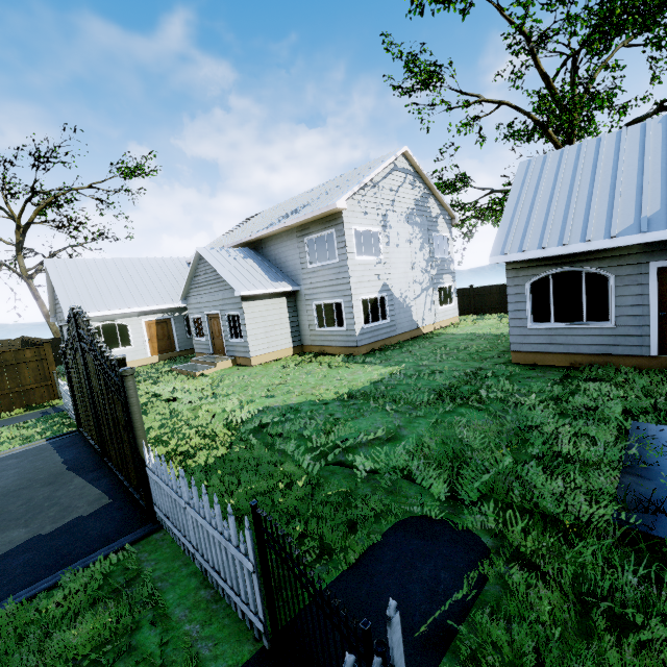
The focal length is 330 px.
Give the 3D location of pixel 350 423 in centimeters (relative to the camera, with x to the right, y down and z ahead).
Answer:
(38, 200, 740)

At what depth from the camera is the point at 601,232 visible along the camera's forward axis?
320 inches

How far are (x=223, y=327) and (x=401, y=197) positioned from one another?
11.0 meters

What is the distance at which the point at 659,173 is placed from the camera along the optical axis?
8234mm

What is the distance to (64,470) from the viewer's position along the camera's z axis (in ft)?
24.0

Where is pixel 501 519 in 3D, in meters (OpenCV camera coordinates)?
(2.00, 2.21, 3.97)

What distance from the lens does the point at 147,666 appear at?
9.66 feet

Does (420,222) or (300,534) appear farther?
(420,222)

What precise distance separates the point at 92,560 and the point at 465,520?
476cm

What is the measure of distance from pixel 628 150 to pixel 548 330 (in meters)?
5.41

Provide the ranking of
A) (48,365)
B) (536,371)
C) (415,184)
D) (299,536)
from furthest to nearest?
1. (415,184)
2. (48,365)
3. (536,371)
4. (299,536)

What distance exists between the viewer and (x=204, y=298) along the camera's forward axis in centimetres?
1723

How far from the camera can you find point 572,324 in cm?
911

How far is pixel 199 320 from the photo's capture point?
1820cm

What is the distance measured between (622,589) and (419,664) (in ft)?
6.41

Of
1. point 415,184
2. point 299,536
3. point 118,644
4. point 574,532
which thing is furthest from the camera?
point 415,184

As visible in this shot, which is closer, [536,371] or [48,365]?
[536,371]

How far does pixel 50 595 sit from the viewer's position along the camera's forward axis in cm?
398

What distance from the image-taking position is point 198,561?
3.91 metres

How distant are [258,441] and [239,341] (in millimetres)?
8961

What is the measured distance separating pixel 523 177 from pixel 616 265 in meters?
4.67

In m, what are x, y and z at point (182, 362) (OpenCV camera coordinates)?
(-8.42, 1.60, 18.64)

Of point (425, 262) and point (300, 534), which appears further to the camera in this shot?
point (425, 262)
